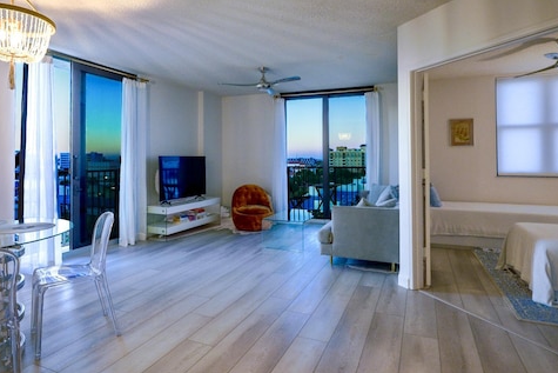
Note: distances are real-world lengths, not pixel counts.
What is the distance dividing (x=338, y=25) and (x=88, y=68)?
3.36 meters

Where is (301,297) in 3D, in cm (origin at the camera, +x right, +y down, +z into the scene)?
(20, 101, 311)

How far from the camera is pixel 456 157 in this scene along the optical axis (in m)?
6.04

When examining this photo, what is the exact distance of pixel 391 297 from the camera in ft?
10.3

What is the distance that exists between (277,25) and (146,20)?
1276mm

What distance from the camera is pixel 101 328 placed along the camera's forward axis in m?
2.43

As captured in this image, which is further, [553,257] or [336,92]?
[336,92]

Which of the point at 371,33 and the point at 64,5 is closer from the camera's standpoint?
the point at 64,5

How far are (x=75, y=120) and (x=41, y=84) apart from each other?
689mm

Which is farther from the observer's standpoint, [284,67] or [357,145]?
[357,145]

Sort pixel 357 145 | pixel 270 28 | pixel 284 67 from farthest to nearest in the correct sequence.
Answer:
1. pixel 357 145
2. pixel 284 67
3. pixel 270 28

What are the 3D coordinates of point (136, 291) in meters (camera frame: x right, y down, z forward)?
(-1.36, 1.00, 3.20)

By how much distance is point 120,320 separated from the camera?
258 centimetres

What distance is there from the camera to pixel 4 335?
1.96 metres

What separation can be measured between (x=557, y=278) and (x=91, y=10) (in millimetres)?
4561

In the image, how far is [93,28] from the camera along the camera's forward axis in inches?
135

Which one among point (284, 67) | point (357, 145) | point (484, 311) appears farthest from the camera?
point (357, 145)

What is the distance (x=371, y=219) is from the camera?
12.4ft

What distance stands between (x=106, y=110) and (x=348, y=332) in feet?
14.7

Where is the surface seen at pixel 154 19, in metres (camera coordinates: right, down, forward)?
(-1.19, -1.58, 3.24)

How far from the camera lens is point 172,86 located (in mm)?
6064

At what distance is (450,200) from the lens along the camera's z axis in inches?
237

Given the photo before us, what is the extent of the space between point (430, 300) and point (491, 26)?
2250 mm
